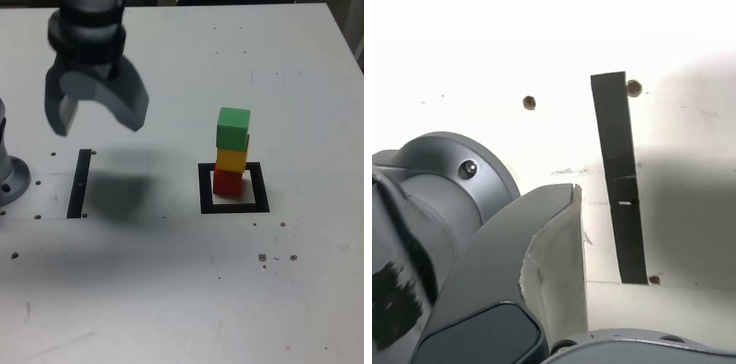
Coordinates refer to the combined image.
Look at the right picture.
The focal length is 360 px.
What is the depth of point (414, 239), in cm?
19.0
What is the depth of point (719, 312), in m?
0.26
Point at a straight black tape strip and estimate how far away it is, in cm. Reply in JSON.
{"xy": [617, 176], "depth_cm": 22.8}
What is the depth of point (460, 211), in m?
0.23
